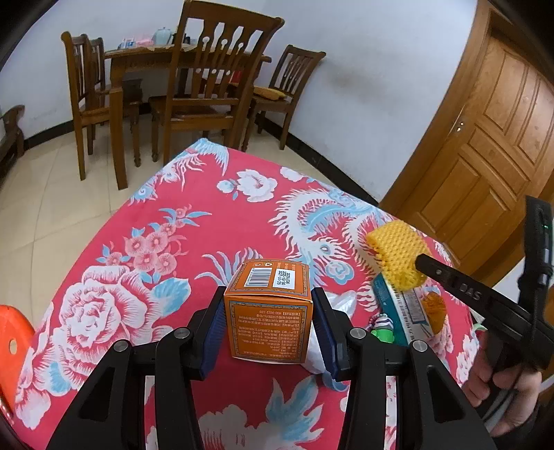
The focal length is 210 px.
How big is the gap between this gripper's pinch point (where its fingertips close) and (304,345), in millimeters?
39

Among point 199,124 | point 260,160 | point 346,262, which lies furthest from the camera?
point 199,124

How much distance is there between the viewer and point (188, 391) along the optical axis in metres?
0.053

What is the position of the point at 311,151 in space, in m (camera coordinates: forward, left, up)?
(1.634, -0.318, 0.704)

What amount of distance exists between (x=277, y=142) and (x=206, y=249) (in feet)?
6.008

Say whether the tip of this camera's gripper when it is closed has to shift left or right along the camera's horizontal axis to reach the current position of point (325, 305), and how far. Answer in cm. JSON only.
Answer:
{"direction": "right", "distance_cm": 2.6}

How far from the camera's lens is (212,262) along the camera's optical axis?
0.617 ft

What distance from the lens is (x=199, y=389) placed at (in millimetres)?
114

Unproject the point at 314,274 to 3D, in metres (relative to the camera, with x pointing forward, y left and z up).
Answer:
(0.214, -0.043, -0.038)

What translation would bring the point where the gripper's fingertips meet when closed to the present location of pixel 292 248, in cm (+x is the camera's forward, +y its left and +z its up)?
(9.8, -2.1, 2.3)

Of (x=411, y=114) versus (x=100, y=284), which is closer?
(x=100, y=284)

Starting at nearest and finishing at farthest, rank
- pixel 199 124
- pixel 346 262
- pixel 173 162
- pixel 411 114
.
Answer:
pixel 346 262
pixel 173 162
pixel 199 124
pixel 411 114

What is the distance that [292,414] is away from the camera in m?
0.117

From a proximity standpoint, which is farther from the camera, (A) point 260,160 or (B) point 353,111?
(B) point 353,111

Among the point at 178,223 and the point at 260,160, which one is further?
the point at 260,160

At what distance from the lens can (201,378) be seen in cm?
6.5

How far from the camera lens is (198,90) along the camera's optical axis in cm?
68.4

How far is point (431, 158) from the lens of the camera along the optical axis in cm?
105.6

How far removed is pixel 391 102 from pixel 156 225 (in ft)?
4.775

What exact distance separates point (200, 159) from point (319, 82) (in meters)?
1.566

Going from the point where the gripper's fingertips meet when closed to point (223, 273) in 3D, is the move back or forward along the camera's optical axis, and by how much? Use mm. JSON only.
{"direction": "forward", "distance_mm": 53}

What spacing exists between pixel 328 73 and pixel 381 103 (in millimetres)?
500

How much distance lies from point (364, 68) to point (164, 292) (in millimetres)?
1641

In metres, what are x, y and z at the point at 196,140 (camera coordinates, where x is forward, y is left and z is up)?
(1.390, 0.560, 0.712)

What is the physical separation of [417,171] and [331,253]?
4.171 feet

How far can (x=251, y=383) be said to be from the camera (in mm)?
128

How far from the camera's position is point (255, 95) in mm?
1285
